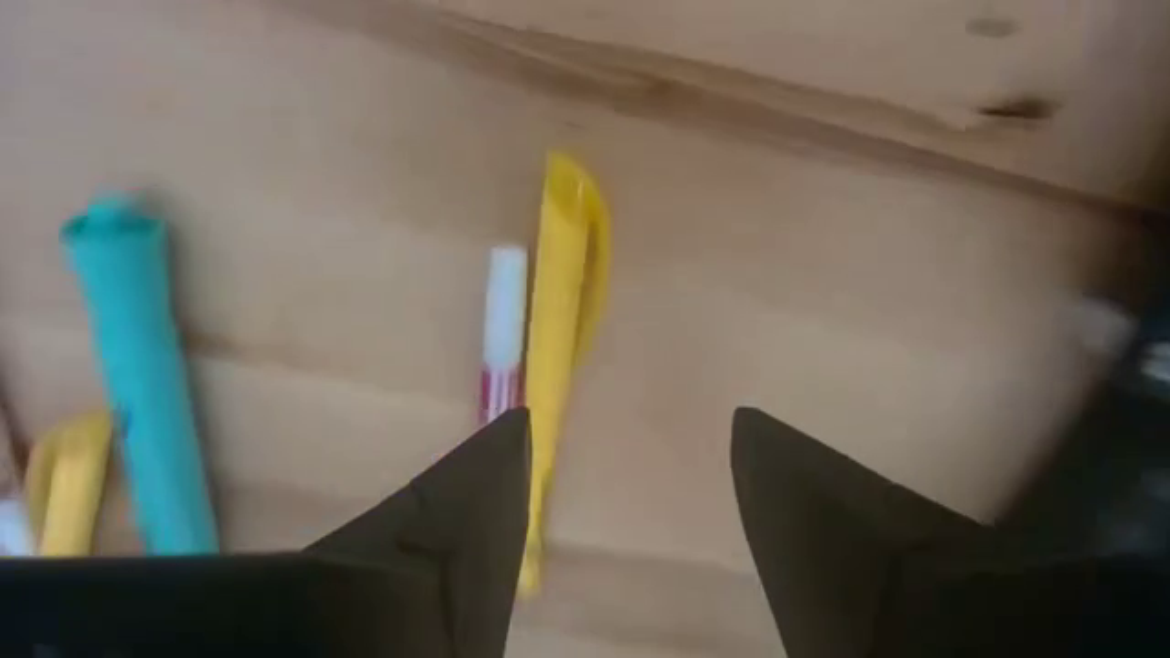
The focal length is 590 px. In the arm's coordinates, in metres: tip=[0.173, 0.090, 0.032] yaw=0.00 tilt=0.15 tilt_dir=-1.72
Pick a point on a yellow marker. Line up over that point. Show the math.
Yellow marker: at (562, 313)
Going straight down, the gripper lands at: (626, 320)
Offset right in the image ~ -0.015 m
Offset up in the image ~ 0.005 m
Image right, in the arm's axes = (cos(yaw), sin(yaw)) = (cos(0.00), sin(0.00)) = (1.000, 0.000)
Image up, in the arm's axes = (-sin(yaw), cos(yaw)) = (0.000, 1.000)
Move = offset right * image right + offset up * image up = -0.015 * (1.000, 0.000) + 0.005 * (0.000, 1.000) = (-0.015, 0.005) m
Target = tip + move = (0.173, 0.090) + (-0.015, 0.005) = (0.158, 0.095) m
Length of the move = sqrt((-0.015)**2 + 0.005**2) = 0.016 m
Lined up before the move (within 0.02 m)? 0.016 < 0.02, so yes
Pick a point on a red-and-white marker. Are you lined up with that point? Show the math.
Red-and-white marker: at (501, 329)
Going straight down, the gripper lands at: (626, 320)
Offset right in the image ~ -0.031 m
Offset up in the image ~ -0.002 m
Image right, in the arm's axes = (cos(yaw), sin(yaw)) = (cos(0.00), sin(0.00)) = (1.000, 0.000)
Image up, in the arm's axes = (-sin(yaw), cos(yaw)) = (0.000, 1.000)
Move = offset right * image right + offset up * image up = -0.031 * (1.000, 0.000) + (-0.002) * (0.000, 1.000) = (-0.031, -0.002) m
Target = tip + move = (0.173, 0.090) + (-0.031, -0.002) = (0.142, 0.088) m
Length of the move = sqrt((-0.031)**2 + (-0.002)**2) = 0.031 m
Lined up (within 0.02 m)? 0.031 >= 0.02, so no
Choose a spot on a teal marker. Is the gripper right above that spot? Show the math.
Teal marker: at (139, 366)
Going straight down, the gripper lands at: (626, 320)
Offset right in the image ~ -0.115 m
Offset up in the image ~ -0.005 m
Image right, in the arm's axes = (cos(yaw), sin(yaw)) = (cos(0.00), sin(0.00)) = (1.000, 0.000)
Image up, in the arm's axes = (-sin(yaw), cos(yaw)) = (0.000, 1.000)
Move = offset right * image right + offset up * image up = -0.115 * (1.000, 0.000) + (-0.005) * (0.000, 1.000) = (-0.115, -0.005) m
Target = tip + move = (0.173, 0.090) + (-0.115, -0.005) = (0.058, 0.085) m
Length of the move = sqrt((-0.115)**2 + (-0.005)**2) = 0.115 m
Lined up (within 0.02 m)? 0.115 >= 0.02, so no
